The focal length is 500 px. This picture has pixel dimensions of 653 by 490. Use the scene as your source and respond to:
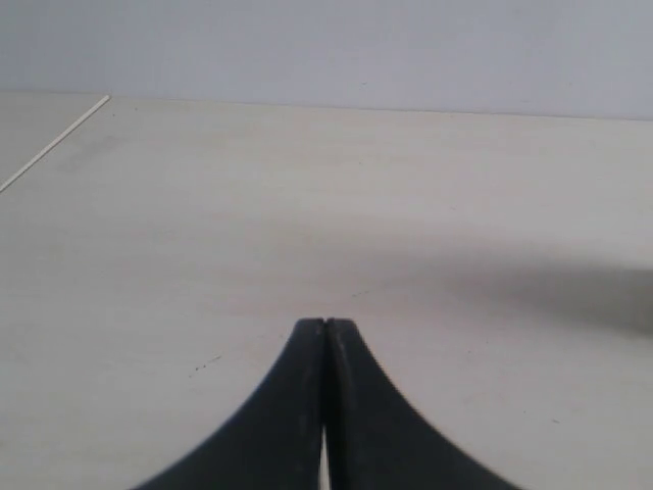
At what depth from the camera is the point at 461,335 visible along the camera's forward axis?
13.64 inches

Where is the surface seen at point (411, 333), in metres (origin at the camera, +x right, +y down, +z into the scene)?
(0.060, 0.077, 0.348)

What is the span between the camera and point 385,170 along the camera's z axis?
0.531m

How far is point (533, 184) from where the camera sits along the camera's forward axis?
19.99 inches

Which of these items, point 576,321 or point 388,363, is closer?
point 388,363

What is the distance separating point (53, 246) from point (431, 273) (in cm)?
31.5

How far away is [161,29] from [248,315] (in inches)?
17.22

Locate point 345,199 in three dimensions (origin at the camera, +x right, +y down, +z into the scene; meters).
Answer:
(0.020, -0.022, 0.485)

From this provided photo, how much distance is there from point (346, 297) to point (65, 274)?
0.728 feet

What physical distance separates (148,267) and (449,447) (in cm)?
37.1

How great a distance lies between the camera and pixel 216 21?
0.620 meters

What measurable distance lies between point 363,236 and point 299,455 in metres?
0.374

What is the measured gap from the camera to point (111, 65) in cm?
67.4

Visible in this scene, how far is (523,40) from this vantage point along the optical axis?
59.2 centimetres

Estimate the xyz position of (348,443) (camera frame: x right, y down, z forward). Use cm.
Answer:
(0.3, 3.0, 7.0)

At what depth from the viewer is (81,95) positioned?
27.44 inches

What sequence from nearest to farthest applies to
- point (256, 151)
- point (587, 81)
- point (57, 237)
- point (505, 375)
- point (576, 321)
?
point (505, 375)
point (576, 321)
point (57, 237)
point (256, 151)
point (587, 81)

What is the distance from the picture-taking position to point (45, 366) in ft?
1.073

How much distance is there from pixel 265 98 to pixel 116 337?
41.3 cm

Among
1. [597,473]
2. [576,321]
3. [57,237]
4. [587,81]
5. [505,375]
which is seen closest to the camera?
[597,473]

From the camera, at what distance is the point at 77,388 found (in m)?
0.314

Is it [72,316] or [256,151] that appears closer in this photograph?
[72,316]

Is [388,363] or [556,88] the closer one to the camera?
[388,363]
